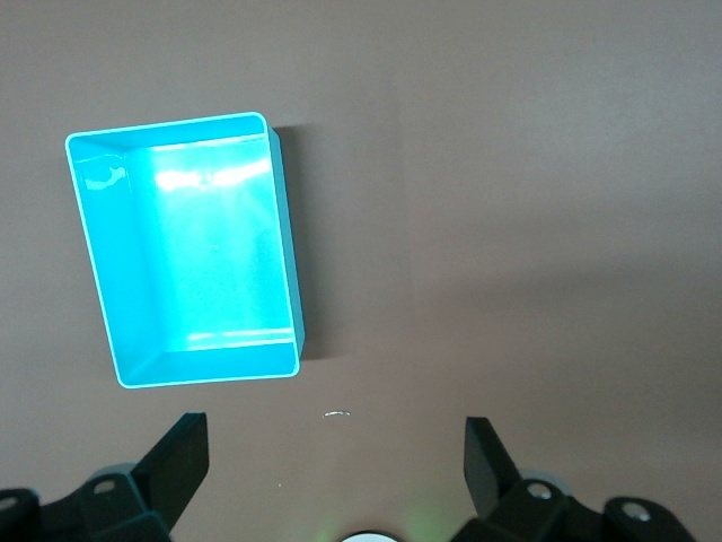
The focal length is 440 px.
Of the bin at 95,226 and the point at 693,351, the more remote from the camera is the point at 693,351.
The camera sees the point at 52,137 at a depth of 23.8 inches.
Taking depth into account, the point at 591,462 and the bin at 95,226 are 31.0 inches apart.
A string stretched from the point at 447,250 to the point at 52,137 would measure 22.6 inches.
The straight-line distance between the point at 571,286 and the point at 174,357 is 23.0 inches.
